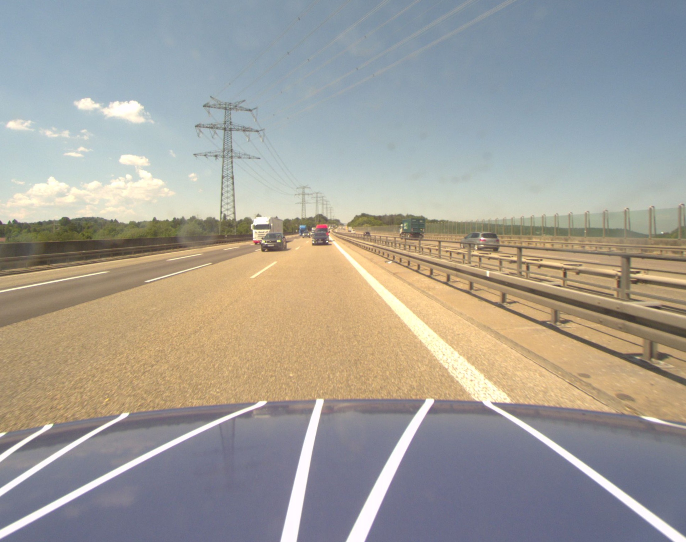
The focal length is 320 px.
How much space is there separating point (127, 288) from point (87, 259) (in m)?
14.5

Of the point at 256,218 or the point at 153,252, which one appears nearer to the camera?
the point at 153,252

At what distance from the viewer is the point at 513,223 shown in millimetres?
44002

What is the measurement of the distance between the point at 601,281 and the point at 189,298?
941 centimetres

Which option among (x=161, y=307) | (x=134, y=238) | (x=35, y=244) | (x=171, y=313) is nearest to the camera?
(x=171, y=313)

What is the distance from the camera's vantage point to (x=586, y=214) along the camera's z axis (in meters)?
32.0

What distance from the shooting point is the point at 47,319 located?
670cm

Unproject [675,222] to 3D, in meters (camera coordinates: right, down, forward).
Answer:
(23.30, -3.56, 24.54)

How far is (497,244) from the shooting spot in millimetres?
24085

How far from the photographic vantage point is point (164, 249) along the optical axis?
31.0 m

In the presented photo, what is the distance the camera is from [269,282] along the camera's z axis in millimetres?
10864

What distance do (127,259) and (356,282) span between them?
19676 millimetres

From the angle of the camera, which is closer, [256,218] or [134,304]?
[134,304]

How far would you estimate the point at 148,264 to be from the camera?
60.9ft

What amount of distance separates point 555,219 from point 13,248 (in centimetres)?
4474

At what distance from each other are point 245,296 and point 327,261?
9.31 meters

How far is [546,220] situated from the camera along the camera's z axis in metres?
38.0

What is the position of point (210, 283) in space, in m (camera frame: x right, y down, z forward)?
(-4.71, 0.41, 11.16)

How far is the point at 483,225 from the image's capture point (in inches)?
2044

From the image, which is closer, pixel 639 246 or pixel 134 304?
pixel 134 304

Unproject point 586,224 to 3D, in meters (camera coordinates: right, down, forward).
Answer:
(22.74, -4.54, 32.15)

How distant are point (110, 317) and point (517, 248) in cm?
2425

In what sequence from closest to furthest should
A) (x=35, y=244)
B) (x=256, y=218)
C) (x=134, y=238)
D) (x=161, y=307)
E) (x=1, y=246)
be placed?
(x=161, y=307) → (x=1, y=246) → (x=35, y=244) → (x=134, y=238) → (x=256, y=218)
